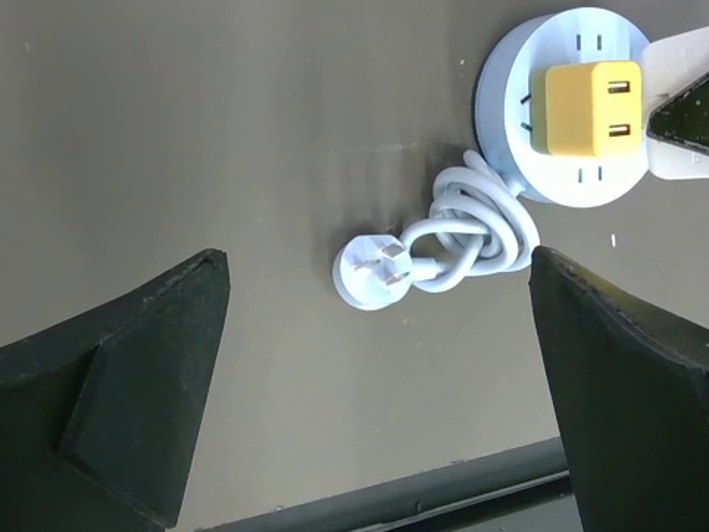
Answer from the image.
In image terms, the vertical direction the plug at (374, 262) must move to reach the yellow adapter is up.
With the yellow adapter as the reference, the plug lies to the left in the picture.
